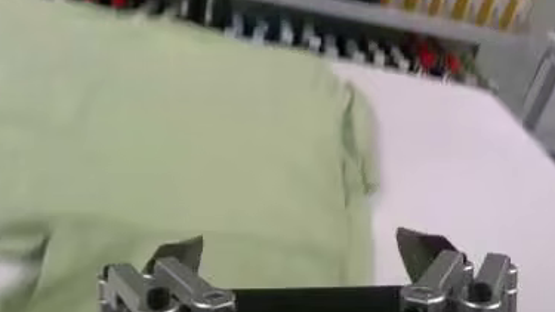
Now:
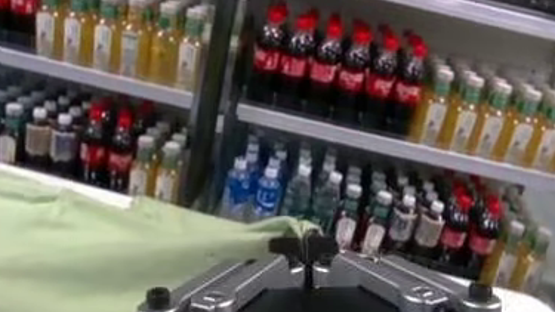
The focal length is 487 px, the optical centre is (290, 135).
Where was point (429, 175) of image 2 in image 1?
[396, 41]
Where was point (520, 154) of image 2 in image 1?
[474, 15]
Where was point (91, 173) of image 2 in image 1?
hidden
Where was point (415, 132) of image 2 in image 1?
out of view
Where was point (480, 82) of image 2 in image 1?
out of view
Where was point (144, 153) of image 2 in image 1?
hidden
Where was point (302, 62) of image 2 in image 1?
out of view
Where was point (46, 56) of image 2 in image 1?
out of view
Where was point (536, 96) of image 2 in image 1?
out of view
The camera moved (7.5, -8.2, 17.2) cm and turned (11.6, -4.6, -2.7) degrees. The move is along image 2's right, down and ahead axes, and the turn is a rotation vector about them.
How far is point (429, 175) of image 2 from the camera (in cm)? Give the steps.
Same point in image 1: (396, 41)
Lens distortion: small
With the camera's turn undone = (396, 41) rotated by (-11.6, 4.6, 2.7) degrees = (438, 146)
Shift in y = 146 - 175 = -29 px
Pixels from centre = 146 - 135 = 11 px
Depth = (focal length * move down - pixels from centre * move ahead) / shift = (487 * (-8.2) - 11 * 17.2) / (-29) = (-3993.4 - 189.2) / (-29) = -4182.6 / (-29) = 144.2 cm
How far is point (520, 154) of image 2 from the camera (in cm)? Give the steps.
Same point in image 1: (474, 15)
Lens distortion: small
With the camera's turn undone = (474, 15) rotated by (-11.6, 4.6, 2.7) degrees = (518, 123)
Shift in y = 123 - 154 = -31 px
Pixels from centre = 123 - 135 = -12 px
Depth = (focal length * move down - pixels from centre * move ahead) / shift = (487 * (-8.2) - (-12) * 17.2) / (-31) = (-3993.4 - (-206.4)) / (-31) = -3787 / (-31) = 122.2 cm
